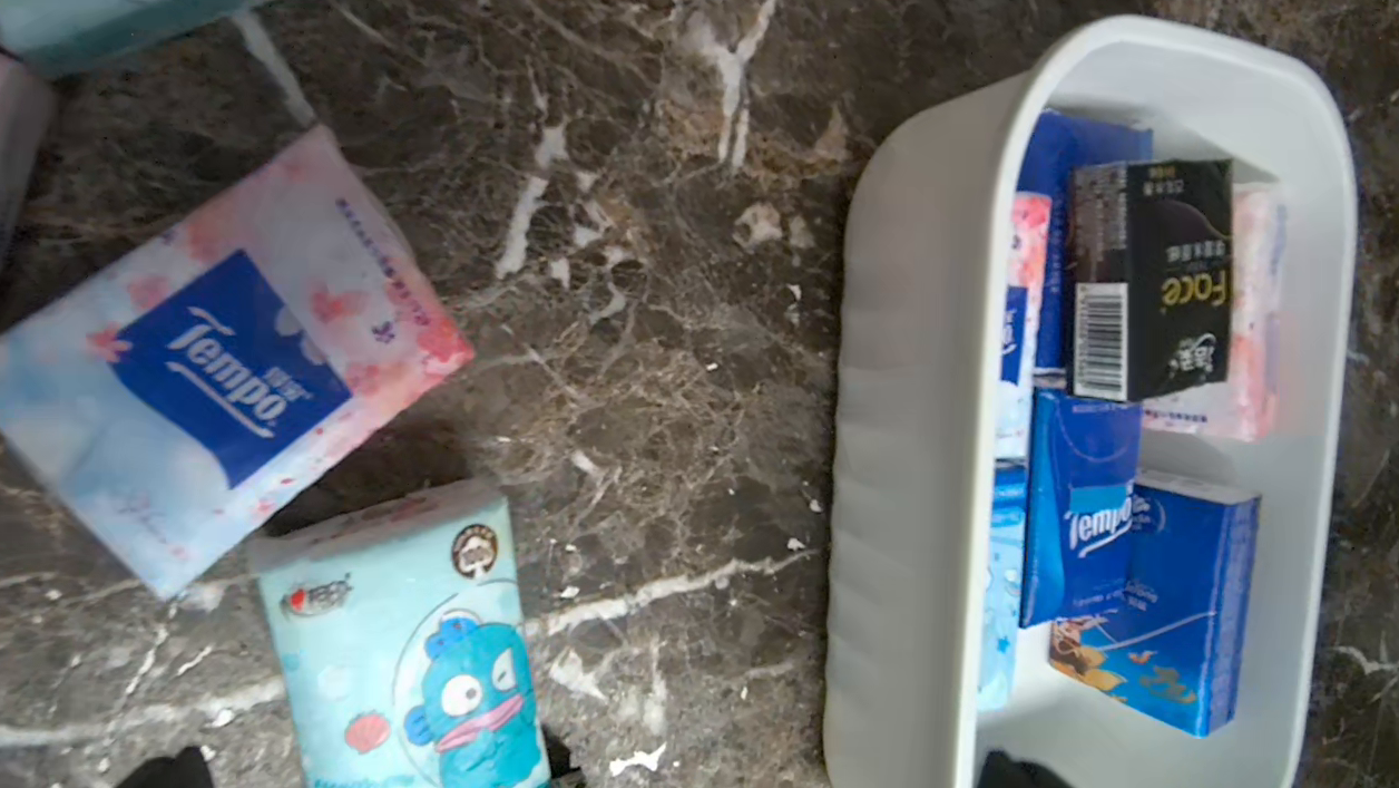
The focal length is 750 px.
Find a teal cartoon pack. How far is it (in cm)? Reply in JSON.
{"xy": [388, 589], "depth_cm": 15.4}
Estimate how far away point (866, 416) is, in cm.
21.4
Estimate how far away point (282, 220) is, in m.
0.140
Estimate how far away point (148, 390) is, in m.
0.134
